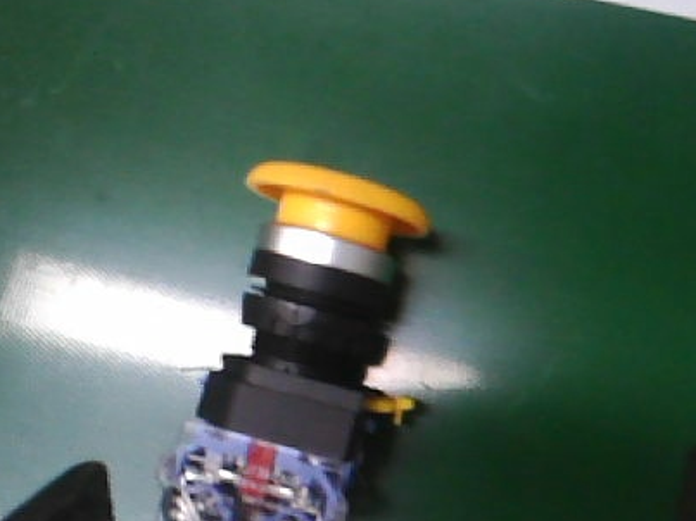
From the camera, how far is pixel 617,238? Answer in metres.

0.189 m or so.

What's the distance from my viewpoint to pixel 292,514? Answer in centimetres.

15.8 cm or so.

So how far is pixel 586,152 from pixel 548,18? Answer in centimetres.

Straight line: 3.4 cm.

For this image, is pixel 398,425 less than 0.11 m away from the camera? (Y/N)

N

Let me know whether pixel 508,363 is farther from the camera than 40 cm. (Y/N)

N

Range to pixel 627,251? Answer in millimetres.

Maybe 188 mm.

